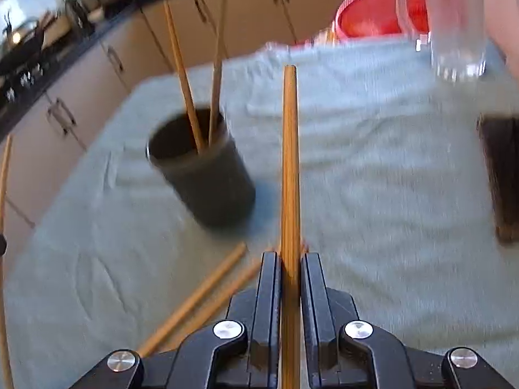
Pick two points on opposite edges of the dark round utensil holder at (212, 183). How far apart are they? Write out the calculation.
Physical size ≈ 12.1 cm
Edge pixels: (176, 116), (226, 226)
Size in the image = √((226 - 176)² + (226 - 116)²) = 121 px
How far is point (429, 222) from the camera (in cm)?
27.9
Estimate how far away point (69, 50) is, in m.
1.193
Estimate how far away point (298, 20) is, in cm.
143.2
